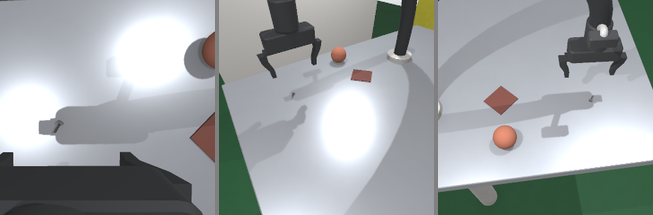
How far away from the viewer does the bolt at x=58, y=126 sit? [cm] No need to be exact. 24
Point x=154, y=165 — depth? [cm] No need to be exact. 28
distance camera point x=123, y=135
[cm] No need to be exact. 27
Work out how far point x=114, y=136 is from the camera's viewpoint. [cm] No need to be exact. 27
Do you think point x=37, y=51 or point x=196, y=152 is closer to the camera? point x=37, y=51
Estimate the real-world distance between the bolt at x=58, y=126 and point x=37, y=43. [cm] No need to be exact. 12
